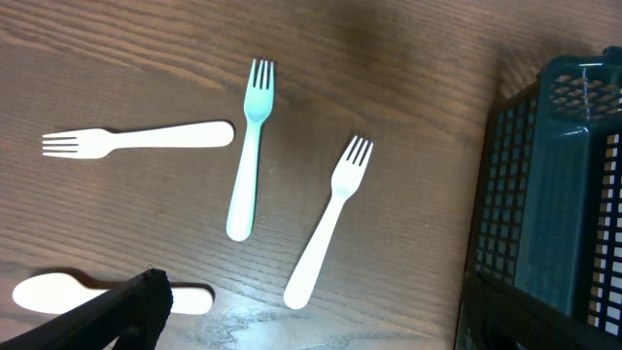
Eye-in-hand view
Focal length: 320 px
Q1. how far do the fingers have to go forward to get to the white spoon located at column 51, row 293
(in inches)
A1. 4.9 inches.

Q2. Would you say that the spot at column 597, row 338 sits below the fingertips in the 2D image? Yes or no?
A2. Yes.

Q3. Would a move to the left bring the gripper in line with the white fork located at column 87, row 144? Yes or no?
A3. Yes.

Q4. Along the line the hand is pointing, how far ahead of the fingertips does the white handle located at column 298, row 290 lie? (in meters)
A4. 0.136 meters.

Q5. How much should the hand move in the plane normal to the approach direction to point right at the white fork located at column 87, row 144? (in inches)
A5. 7.9 inches left; 1.0 inches down.

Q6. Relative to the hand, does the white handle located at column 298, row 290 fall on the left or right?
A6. Left.

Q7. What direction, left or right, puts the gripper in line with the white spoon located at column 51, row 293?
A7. Left.

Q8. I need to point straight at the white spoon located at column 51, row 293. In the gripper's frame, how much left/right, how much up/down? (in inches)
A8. 8.8 inches left; 5.3 inches down.

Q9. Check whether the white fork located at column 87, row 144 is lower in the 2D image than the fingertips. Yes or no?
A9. No.

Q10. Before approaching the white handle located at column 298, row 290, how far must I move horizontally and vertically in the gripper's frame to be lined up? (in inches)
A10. 0.5 inches left; 5.6 inches down.

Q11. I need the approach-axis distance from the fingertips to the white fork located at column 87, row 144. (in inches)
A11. 7.5 inches.

